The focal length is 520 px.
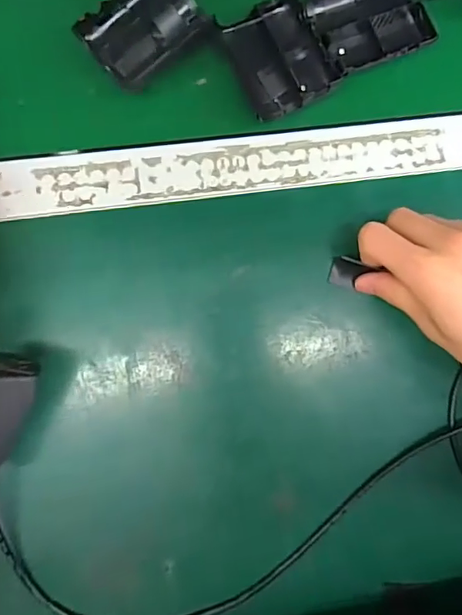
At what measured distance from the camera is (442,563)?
357 millimetres

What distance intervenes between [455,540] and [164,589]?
18.8cm

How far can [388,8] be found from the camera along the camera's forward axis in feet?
1.146

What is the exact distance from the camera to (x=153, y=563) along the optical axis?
354 millimetres

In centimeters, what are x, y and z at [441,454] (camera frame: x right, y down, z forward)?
(14.5, 9.8, 36.7)

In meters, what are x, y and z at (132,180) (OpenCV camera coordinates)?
(-0.069, -0.090, 0.356)

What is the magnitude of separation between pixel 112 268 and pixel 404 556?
0.270 meters

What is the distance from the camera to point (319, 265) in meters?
0.363

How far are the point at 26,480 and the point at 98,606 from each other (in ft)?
0.284

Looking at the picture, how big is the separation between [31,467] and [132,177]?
7.91 inches

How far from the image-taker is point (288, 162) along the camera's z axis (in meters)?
0.360

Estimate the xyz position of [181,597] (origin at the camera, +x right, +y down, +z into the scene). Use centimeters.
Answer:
(-2.9, 17.3, 34.7)

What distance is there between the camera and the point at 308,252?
0.364 metres

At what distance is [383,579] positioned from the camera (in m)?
0.361

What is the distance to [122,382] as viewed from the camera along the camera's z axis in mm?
353

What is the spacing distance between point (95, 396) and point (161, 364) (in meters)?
0.046

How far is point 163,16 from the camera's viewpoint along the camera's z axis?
33.9cm

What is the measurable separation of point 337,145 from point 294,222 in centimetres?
6.6
